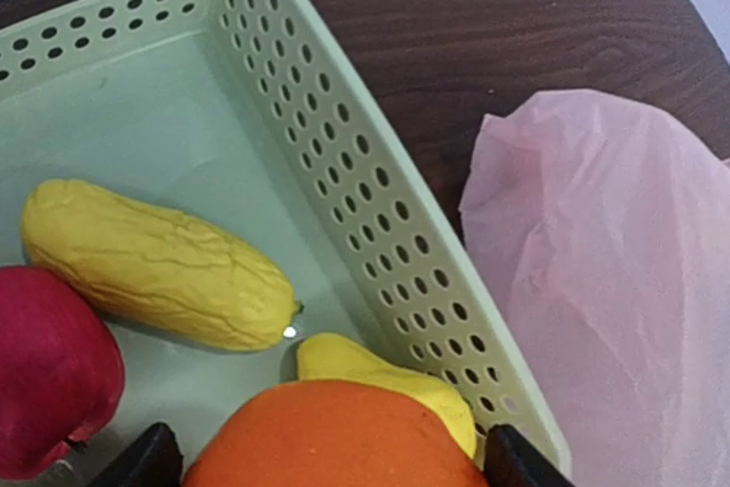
If the dark red fruit at (x=23, y=368) were slid to the elongated yellow fruit at (x=160, y=265), which way would it move in the image, down or up?
Up.

Is the elongated yellow fruit at (x=160, y=265) down or up from the small yellow fruit at (x=393, y=374), going by the image?
Up.

Horizontal position check: is the elongated yellow fruit at (x=160, y=265) right or left of the dark red fruit at (x=23, y=368) in the image?
Right.

The orange fruit at (x=335, y=464) doesn't move, so does the small yellow fruit at (x=393, y=374) have to travel farther from the camera or closer to the camera to get to it?
Closer.

Is the elongated yellow fruit at (x=160, y=265) sitting left or right of the orange fruit at (x=335, y=464) in the photo?
Left.

